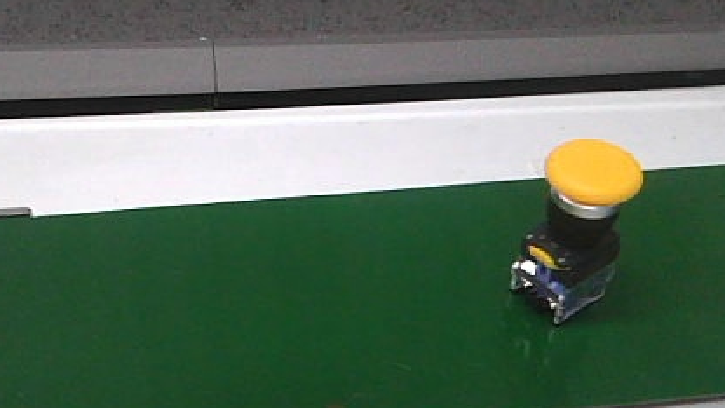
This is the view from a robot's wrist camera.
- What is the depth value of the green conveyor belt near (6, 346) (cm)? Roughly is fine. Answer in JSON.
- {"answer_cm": 37}
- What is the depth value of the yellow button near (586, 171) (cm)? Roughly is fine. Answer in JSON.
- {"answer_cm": 34}
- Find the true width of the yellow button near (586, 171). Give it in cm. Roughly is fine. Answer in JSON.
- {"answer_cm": 4}
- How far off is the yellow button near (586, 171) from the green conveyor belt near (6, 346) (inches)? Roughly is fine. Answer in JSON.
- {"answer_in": 10}
